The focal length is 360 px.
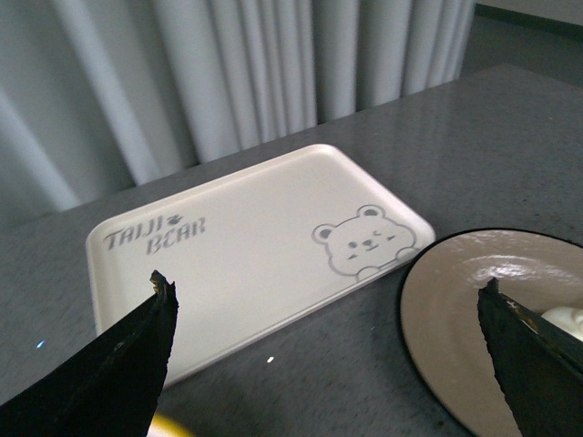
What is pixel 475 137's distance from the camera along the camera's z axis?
58.5 centimetres

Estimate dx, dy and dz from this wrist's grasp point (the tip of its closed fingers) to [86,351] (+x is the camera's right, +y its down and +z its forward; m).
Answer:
(-0.050, 0.004, -0.029)

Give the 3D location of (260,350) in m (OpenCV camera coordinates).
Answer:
(-0.030, 0.121, 0.349)

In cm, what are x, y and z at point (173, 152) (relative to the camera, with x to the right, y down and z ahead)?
(-19.2, -11.7, 59.1)

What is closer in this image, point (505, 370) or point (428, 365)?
point (505, 370)

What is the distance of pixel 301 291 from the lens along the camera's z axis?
15.75 inches

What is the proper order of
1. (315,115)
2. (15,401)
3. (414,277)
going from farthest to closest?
1. (315,115)
2. (414,277)
3. (15,401)

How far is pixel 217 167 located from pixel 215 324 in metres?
0.32

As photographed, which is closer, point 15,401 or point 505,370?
point 15,401

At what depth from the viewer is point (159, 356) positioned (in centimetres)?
8.8

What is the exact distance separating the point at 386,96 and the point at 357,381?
546 millimetres

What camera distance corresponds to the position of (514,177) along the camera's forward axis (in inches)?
19.76

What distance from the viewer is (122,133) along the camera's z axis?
0.53 m

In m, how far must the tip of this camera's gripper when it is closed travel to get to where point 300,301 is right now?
0.29

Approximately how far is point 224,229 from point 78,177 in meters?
0.24

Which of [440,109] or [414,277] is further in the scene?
[440,109]

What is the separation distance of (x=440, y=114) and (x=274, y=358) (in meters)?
0.53

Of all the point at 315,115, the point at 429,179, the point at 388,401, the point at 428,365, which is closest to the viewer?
the point at 428,365

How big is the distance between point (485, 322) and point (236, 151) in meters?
0.57

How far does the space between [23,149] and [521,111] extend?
0.79 meters

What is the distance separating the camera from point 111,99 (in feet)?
1.63

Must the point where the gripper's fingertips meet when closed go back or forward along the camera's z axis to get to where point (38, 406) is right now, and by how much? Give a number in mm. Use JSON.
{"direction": "back", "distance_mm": 42}

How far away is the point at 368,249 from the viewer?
436 mm

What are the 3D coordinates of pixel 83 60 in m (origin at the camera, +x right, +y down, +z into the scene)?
(-0.268, -0.210, 0.463)

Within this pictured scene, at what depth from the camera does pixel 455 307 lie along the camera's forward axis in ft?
1.10

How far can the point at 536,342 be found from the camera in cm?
7.7

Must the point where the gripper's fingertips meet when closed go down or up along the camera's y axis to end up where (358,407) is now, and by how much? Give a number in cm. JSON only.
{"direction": "down", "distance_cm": 13.4}
